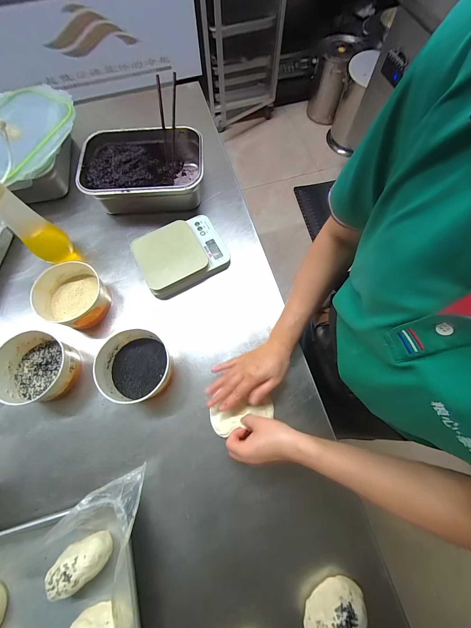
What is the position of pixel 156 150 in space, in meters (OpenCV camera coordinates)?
(-0.208, -0.431, 0.672)

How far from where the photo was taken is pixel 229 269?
615mm

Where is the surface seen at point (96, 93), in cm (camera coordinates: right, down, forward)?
(-99.1, -156.9, 181.5)

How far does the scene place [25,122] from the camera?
0.638m

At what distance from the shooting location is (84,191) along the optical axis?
562 millimetres

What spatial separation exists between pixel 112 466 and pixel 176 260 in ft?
1.344

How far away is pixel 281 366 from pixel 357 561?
1.029 ft

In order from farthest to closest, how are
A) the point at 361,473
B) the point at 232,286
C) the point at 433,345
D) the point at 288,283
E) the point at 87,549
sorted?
the point at 288,283, the point at 232,286, the point at 87,549, the point at 361,473, the point at 433,345

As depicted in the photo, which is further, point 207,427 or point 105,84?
point 105,84

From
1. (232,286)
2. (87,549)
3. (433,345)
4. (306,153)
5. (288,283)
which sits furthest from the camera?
(306,153)

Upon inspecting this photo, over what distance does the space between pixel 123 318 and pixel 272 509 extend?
45.7cm

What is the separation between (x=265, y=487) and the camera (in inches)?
17.06

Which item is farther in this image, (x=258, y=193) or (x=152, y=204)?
(x=258, y=193)

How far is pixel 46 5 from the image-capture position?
1227 millimetres

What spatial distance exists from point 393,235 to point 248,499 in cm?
44.9

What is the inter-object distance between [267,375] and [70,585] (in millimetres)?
404

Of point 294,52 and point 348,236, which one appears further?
point 294,52

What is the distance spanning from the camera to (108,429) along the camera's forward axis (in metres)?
0.472

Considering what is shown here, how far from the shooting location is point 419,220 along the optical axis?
0.197m

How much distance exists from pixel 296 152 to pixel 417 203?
1.716m

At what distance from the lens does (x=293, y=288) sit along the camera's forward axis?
442mm

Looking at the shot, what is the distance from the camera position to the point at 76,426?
47.3 cm

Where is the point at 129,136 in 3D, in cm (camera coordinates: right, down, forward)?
(-26.2, -43.8, 63.1)
